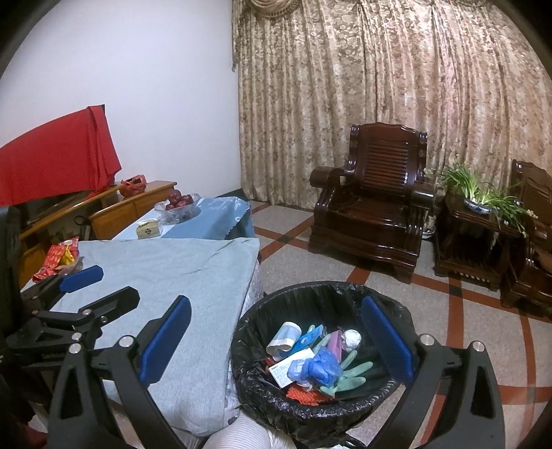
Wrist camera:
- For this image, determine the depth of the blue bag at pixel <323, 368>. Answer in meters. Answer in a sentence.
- From the lens, the blue bag at pixel <323, 368> is about 0.340 meters away.
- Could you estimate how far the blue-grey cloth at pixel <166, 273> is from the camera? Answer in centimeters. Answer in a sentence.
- The range from the camera to the blue-grey cloth at pixel <166, 273> is 60.6 centimeters.
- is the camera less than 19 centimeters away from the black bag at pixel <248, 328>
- no
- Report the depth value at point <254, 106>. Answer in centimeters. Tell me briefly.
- Point <254, 106> appears at a camera distance of 229.4 centimeters.
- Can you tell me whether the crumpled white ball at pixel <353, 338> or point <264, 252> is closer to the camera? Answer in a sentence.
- Weighing the crumpled white ball at pixel <353, 338> against point <264, 252> for camera distance, the nearer is the crumpled white ball at pixel <353, 338>.
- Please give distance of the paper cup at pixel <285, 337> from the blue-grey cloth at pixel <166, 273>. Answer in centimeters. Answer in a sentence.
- The real-world distance between the paper cup at pixel <285, 337> and the blue-grey cloth at pixel <166, 273> is approximately 42.9 centimeters.
